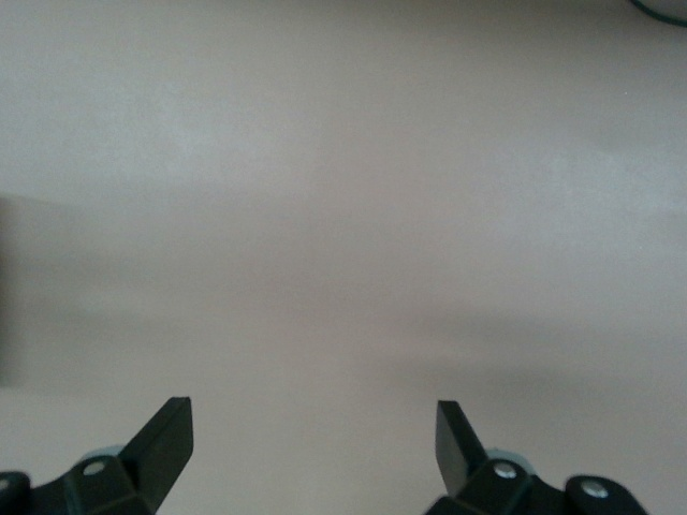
1. For the surface at (148, 443) and the surface at (484, 204), which is farther from the camera?
The surface at (484, 204).
2. Is the surface at (256, 353) more remote from the camera than the surface at (605, 497)? Write 1 for yes and 0 for no.
1
3. the depth at the surface at (108, 358)?
21.3 in.
4. distance from camera to the surface at (12, 144)?
20.2 in.
5. What's the camera depth reading for the surface at (637, 204)?
20.5 in.
6. What is the true 3D distance from the surface at (605, 497) to the surface at (12, 144)?
26.2 in.
7. Tell me the distance between the surface at (148, 443) and the surface at (108, 358).
19.7 in.
8. How far is the surface at (484, 204) located from the surface at (256, 353)?
13.8 in.
